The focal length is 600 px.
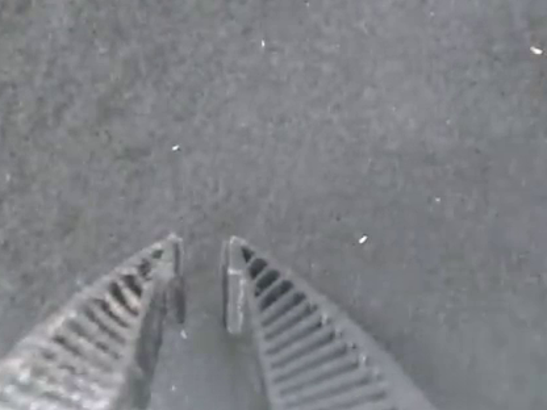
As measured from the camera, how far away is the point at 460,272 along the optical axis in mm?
141

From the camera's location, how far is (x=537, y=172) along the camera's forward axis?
0.149 m

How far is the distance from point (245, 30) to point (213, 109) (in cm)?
2.1

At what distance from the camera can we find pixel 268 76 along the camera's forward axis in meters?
0.149

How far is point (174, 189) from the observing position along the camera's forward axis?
5.75 inches

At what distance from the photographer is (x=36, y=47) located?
0.148 m

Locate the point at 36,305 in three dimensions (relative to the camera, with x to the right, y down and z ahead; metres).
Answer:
(-0.057, 0.024, 0.140)

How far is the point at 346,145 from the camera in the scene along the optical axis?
149 millimetres

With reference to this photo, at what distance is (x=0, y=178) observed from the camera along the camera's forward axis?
5.82 inches

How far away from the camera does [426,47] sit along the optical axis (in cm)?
15.0

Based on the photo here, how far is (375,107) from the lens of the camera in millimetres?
149

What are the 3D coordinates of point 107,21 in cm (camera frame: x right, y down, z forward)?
(-4.2, -4.7, 14.8)

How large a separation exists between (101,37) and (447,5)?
0.087 metres

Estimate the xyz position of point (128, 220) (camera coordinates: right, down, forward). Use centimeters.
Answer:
(-3.7, 0.4, 14.8)

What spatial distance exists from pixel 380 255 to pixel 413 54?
1.99 inches

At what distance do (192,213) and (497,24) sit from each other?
88mm

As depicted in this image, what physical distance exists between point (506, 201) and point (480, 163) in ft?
0.036
